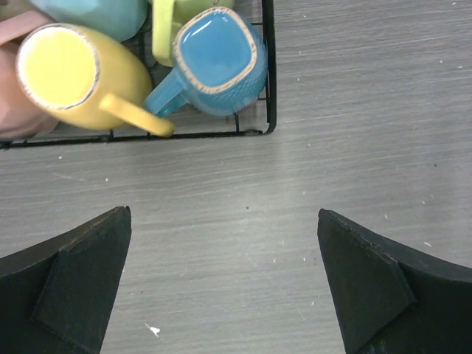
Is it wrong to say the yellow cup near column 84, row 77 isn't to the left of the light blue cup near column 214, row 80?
yes
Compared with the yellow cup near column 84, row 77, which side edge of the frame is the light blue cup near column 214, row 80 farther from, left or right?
left
